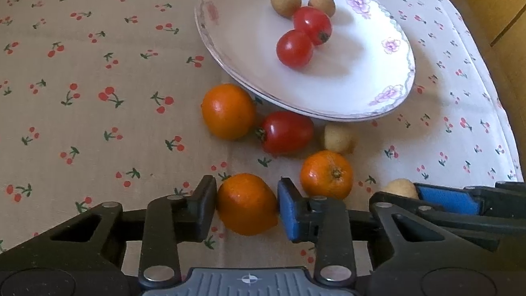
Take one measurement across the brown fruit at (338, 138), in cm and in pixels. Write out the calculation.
True size ≈ 2.0 cm
Opposite edges: (323, 136), (353, 140)
Size in the image = √((353 - 323)² + (140 - 136)²) = 30 px
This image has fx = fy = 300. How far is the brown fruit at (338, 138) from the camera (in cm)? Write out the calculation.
Distance = focal length × true size / size in the image = 300 × 2.0 / 30 = 20.0 cm
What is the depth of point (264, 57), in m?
0.227
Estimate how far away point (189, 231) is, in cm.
10.0
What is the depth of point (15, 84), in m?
0.173
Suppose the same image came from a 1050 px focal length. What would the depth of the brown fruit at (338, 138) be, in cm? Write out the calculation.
Distance = focal length × true size / size in the image = 1050 × 2.0 / 30 = 70.0 cm
